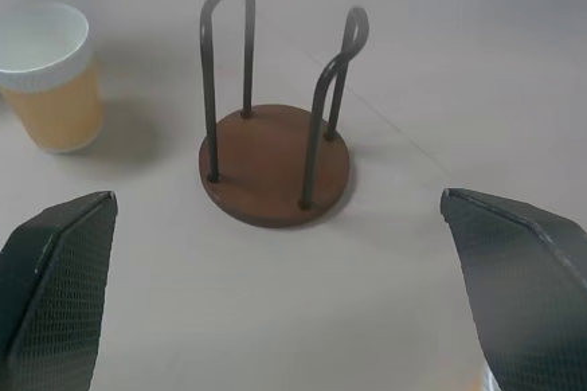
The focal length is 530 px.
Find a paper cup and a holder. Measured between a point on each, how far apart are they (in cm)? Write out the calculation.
Paper cup: pixel (55, 105), depth ~ 34.1 cm
Holder: pixel (270, 172), depth ~ 35.4 cm
Gap in the image plane ~ 14.6 cm
Depth gap = 35.4 - 34.1 = 1.3 cm
Distance = sqrt(gap in the image plane**2 + depth gap**2) = sqrt(14.6**2 + 1.3**2) = 14.7 cm
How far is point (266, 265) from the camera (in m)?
0.315
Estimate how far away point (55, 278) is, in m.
0.071
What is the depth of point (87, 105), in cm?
35.6
